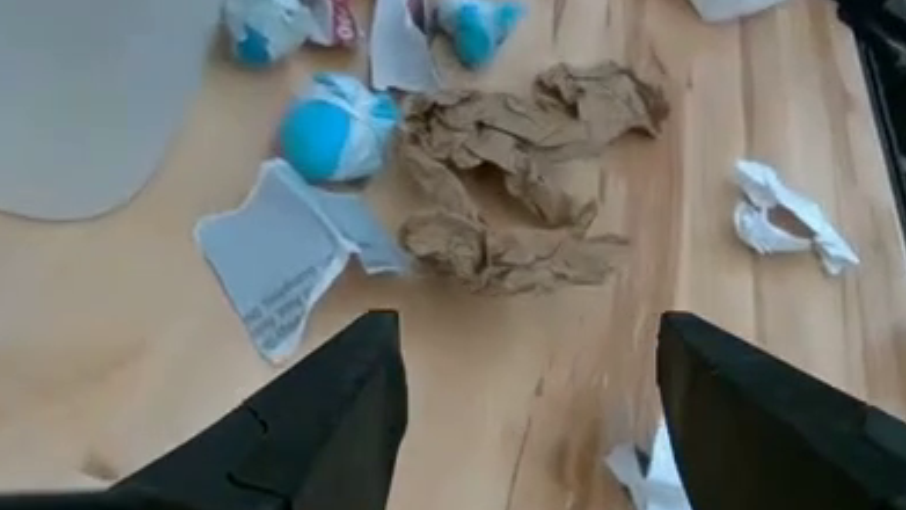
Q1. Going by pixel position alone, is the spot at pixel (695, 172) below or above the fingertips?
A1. In the image, the spot at pixel (695, 172) is above the fingertips.

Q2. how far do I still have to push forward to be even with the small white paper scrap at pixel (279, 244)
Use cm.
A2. Something like 16.9 cm.

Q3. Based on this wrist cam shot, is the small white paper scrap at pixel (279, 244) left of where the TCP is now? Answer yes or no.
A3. Yes

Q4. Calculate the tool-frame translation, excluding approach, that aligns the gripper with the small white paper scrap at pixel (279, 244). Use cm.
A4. Go 8.2 cm to the left and 5.1 cm down.

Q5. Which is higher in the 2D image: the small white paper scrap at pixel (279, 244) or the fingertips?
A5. In the 2D image, the small white paper scrap at pixel (279, 244) appears higher than the fingertips.

